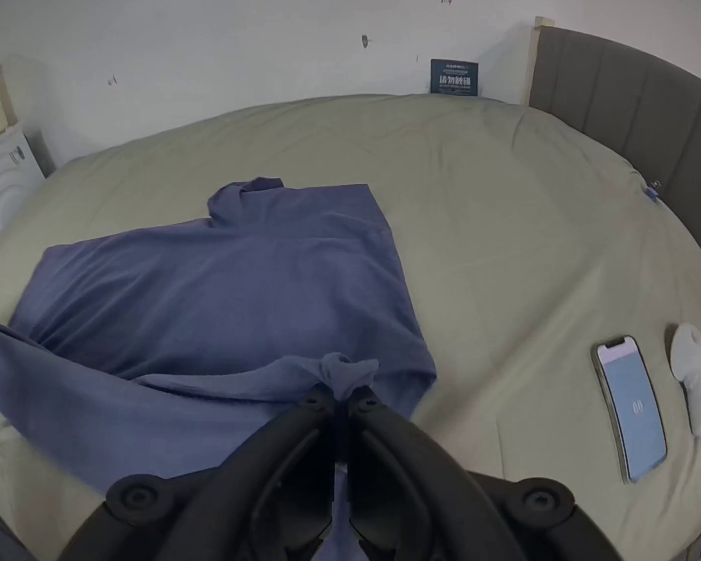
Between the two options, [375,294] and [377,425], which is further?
[375,294]

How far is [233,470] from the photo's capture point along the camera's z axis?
5.5 cm

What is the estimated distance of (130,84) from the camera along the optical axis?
0.664m

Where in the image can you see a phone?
(632, 414)

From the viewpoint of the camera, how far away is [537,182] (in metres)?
0.366

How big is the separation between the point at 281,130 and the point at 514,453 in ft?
2.190

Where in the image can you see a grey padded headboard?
(673, 150)

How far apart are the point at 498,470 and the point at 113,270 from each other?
471mm

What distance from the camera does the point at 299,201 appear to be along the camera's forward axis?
0.332 meters

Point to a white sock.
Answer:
(692, 376)

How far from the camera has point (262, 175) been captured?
16.54 inches

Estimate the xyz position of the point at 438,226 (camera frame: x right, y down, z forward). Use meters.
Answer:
(0.104, -0.063, 0.317)

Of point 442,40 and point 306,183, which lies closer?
point 306,183

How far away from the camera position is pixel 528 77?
0.689 m

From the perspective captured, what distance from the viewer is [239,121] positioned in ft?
2.128

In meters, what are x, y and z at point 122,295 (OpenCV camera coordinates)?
(-0.268, 0.022, 0.260)

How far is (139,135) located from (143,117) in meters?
0.088

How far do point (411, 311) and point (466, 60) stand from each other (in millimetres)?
963

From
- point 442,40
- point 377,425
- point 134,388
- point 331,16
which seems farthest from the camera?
point 442,40

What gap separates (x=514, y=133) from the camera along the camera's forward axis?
0.496 m
